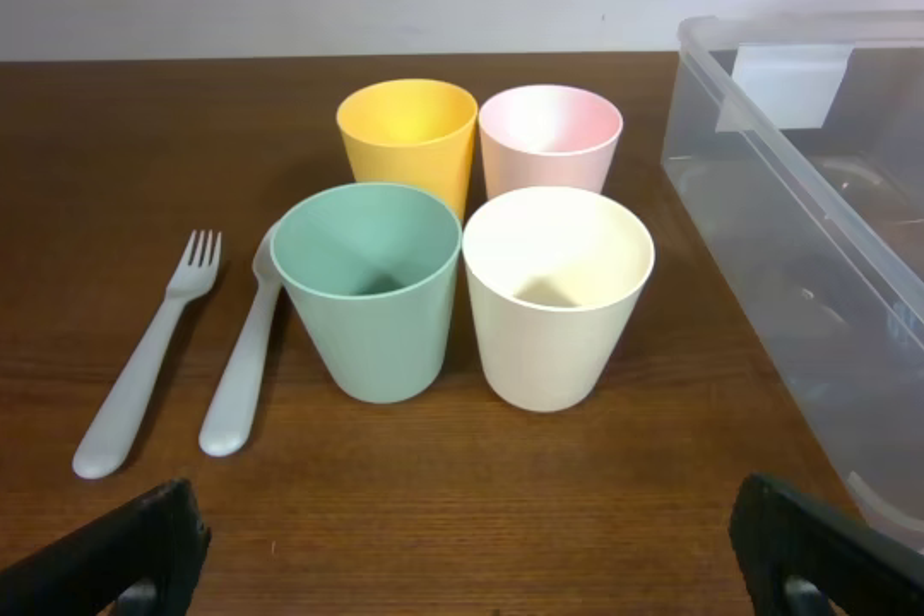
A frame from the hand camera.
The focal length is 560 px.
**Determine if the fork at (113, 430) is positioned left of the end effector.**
yes

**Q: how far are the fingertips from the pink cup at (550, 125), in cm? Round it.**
28 cm

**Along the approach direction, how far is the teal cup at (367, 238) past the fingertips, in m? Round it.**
0.19 m

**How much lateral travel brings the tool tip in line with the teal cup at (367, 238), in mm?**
left 52 mm

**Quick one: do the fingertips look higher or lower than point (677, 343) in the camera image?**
lower

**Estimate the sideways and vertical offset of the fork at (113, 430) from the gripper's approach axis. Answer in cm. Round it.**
left 17 cm and down 9 cm

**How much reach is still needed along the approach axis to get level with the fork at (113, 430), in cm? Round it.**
13 cm

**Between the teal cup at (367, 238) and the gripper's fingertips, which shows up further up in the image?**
the teal cup at (367, 238)

